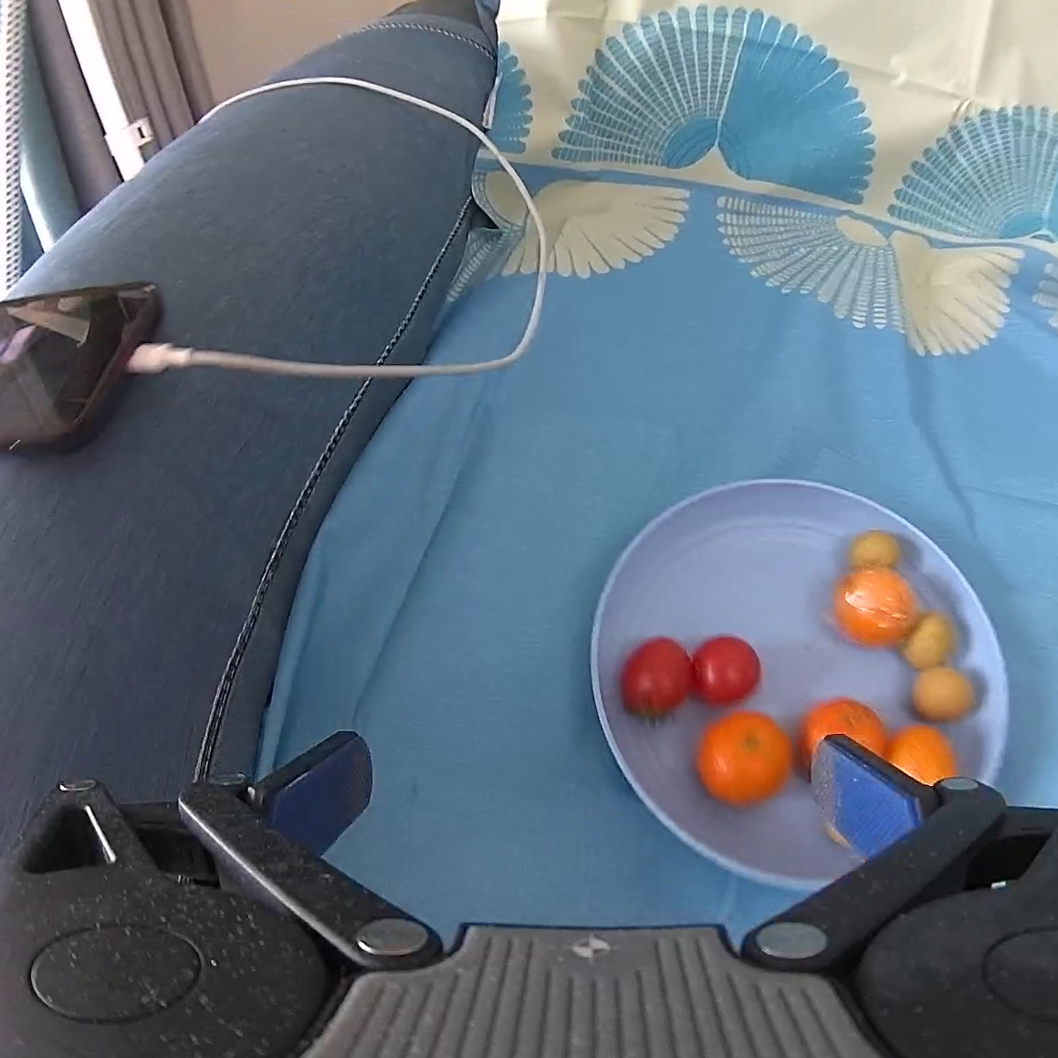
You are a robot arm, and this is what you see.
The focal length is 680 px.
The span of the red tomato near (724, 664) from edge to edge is 1.1 inches.
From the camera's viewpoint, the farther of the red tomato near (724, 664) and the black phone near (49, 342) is the red tomato.
